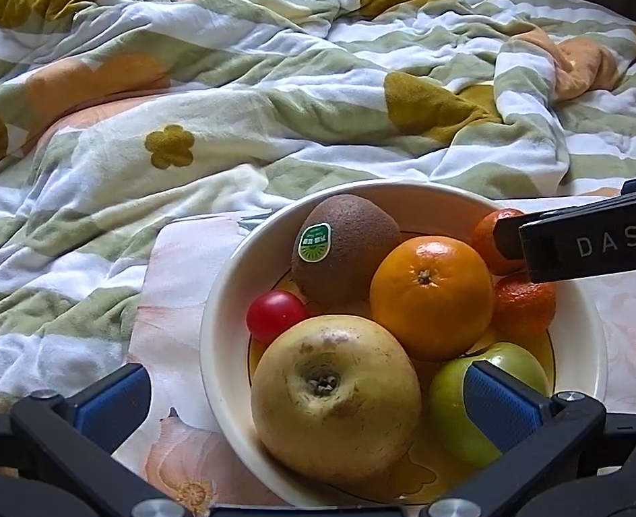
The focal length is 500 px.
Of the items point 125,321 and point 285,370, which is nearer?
point 285,370

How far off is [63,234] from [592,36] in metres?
0.973

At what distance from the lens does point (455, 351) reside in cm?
20.4

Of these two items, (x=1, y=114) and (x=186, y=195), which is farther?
(x=1, y=114)

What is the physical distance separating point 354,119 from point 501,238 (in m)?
0.442

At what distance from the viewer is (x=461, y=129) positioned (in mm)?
606

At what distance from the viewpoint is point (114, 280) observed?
50.5 centimetres

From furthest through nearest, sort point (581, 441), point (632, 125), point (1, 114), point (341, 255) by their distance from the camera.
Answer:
1. point (632, 125)
2. point (1, 114)
3. point (341, 255)
4. point (581, 441)

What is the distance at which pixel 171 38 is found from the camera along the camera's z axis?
69.4 centimetres

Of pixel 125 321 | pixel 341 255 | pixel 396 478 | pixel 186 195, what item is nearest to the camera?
pixel 396 478

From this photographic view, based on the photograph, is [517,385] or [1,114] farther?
[1,114]

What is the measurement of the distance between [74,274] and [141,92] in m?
0.326

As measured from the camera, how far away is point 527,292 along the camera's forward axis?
0.229 m

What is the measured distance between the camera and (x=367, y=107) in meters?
0.637

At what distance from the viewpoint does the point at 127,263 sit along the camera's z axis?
52.7cm

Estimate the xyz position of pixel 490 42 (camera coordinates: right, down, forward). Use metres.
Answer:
(0.303, -0.374, 0.781)

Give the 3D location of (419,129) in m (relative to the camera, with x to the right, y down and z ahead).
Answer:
(0.134, -0.169, 0.638)

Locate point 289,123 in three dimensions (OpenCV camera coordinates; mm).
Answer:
(-37, -175, 637)

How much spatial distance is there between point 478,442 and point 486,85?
2.197 ft

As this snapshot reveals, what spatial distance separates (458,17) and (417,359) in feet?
2.800

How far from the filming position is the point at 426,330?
20.2cm

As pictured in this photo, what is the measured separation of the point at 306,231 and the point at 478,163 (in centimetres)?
34.2

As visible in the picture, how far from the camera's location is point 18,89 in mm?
637
